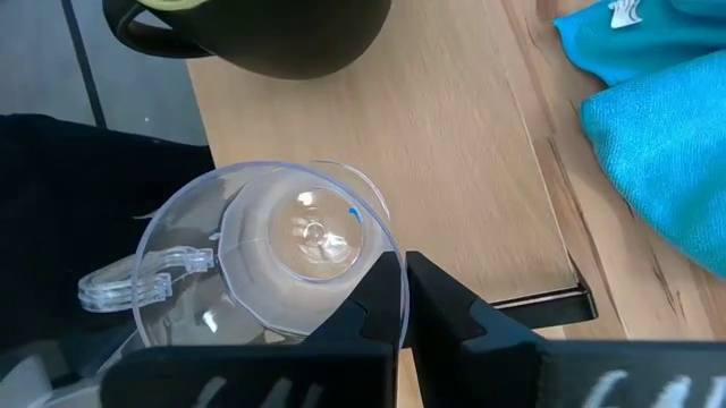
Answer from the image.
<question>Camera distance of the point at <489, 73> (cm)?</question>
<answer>approx. 18.7cm</answer>
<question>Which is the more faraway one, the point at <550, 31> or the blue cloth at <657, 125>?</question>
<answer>the point at <550, 31></answer>
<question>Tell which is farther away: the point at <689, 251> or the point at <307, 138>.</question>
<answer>the point at <689, 251></answer>
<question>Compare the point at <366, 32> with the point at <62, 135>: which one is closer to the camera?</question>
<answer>the point at <366, 32></answer>
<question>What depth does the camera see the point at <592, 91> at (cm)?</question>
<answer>approx. 29.4cm</answer>
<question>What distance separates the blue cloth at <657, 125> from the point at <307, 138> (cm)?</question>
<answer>approx. 24.8cm</answer>
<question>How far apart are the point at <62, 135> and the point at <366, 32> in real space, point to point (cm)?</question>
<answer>approx. 69.0cm</answer>
